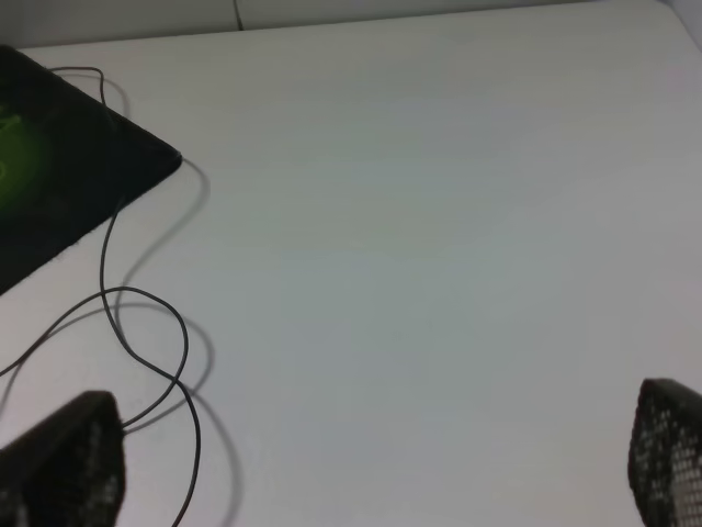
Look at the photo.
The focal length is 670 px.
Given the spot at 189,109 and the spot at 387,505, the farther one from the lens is the spot at 189,109.
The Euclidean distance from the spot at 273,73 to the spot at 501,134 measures 221 millimeters.
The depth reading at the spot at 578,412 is 396 millimeters.
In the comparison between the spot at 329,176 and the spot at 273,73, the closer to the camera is the spot at 329,176.
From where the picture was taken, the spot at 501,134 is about 560 millimeters away.
